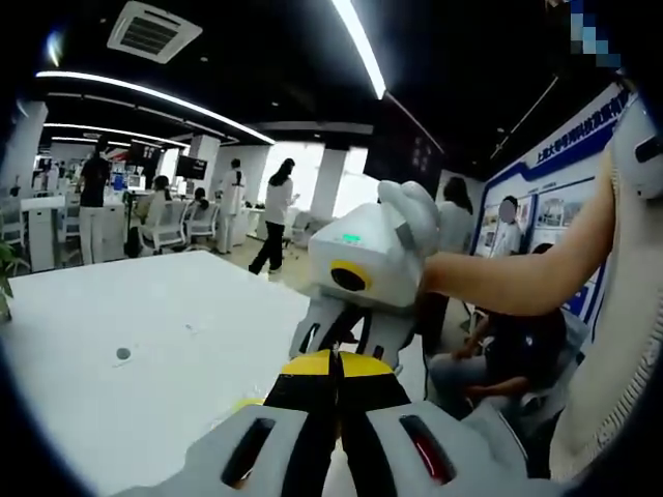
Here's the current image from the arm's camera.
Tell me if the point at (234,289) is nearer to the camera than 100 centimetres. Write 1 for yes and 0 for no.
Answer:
1
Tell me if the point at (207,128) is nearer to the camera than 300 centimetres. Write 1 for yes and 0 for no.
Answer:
0
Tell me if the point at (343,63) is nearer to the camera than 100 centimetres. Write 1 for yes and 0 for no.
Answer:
0
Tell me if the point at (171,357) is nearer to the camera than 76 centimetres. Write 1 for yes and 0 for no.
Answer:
1
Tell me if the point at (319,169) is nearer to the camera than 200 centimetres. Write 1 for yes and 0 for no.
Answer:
0
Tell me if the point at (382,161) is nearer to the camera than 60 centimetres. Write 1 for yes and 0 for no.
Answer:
0
